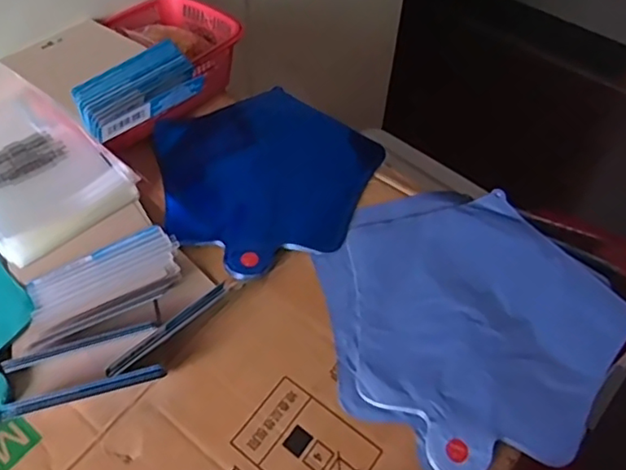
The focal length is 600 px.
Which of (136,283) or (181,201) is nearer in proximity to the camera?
(136,283)

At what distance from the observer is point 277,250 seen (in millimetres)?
552

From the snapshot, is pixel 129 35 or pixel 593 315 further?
pixel 129 35

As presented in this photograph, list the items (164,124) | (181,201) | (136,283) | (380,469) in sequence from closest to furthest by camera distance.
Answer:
1. (380,469)
2. (136,283)
3. (181,201)
4. (164,124)

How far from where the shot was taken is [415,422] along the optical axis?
47.1 cm

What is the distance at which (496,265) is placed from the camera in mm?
559

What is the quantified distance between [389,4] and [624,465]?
1.274 metres

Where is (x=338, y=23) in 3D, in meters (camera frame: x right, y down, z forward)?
(0.057, -0.494, 1.350)

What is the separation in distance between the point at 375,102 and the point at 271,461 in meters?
1.171

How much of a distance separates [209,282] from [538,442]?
288 millimetres

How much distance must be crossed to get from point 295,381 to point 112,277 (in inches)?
6.89

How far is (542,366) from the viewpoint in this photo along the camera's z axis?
505 mm

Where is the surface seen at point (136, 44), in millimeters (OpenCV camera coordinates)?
(-194, -210, 632)

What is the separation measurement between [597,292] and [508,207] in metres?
0.112

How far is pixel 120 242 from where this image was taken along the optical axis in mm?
520

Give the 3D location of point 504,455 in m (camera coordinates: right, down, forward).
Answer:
(0.139, 0.159, 0.463)

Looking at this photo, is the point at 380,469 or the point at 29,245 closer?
the point at 380,469

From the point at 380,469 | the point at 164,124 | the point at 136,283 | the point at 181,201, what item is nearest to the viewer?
the point at 380,469

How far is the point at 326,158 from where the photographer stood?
25.06 inches

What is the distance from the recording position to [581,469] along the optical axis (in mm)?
1582

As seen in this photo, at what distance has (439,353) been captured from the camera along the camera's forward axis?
499mm

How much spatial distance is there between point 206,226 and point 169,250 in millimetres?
50

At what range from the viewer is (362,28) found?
1.364 m
